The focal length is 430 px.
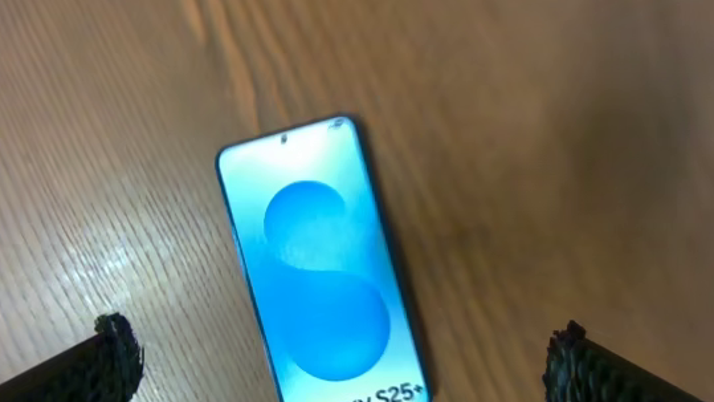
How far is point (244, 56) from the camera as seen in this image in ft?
0.760

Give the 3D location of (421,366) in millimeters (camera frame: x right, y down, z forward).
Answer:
(33, 85, 221)

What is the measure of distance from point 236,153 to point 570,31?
193 mm

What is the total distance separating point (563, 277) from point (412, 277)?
81mm

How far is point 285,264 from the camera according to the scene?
0.219m

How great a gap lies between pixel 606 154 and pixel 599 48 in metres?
0.058

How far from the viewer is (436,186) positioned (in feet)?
0.764

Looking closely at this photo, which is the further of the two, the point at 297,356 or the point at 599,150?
the point at 599,150

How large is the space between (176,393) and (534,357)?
0.626ft

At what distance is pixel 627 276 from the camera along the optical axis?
0.235 meters

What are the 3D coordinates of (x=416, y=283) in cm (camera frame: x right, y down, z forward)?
(3.2, 4.4, 23.0)

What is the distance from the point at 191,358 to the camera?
8.75 inches

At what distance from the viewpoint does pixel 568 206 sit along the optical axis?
0.235 m

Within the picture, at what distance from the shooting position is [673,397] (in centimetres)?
6.8

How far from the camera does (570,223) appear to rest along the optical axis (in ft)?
0.771

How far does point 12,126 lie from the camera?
0.224 meters

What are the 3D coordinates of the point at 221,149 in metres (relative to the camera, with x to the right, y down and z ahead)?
(-0.070, -0.027, 0.221)

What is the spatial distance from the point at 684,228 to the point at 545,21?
0.444 feet

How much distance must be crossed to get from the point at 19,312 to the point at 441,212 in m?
0.232
